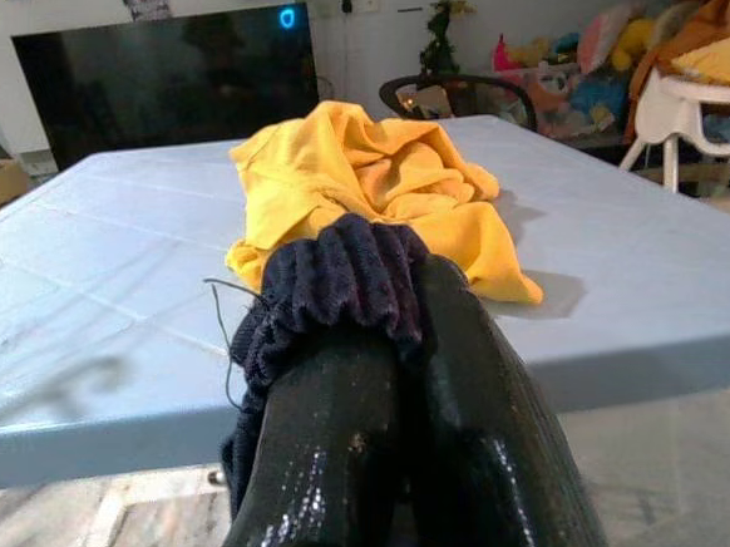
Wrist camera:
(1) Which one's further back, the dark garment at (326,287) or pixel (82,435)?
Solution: pixel (82,435)
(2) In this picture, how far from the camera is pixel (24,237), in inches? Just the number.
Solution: 20.7
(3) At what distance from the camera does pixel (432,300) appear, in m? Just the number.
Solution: 0.074
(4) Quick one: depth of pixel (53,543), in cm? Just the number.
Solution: 108.3
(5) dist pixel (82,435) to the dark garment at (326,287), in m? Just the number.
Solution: 0.232
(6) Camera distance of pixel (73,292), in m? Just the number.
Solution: 0.379
